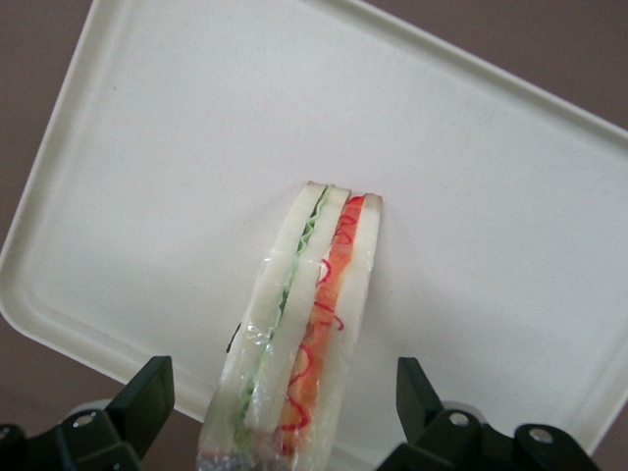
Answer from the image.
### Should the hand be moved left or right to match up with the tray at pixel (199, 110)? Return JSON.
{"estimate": "left"}

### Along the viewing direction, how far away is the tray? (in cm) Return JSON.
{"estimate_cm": 22.8}

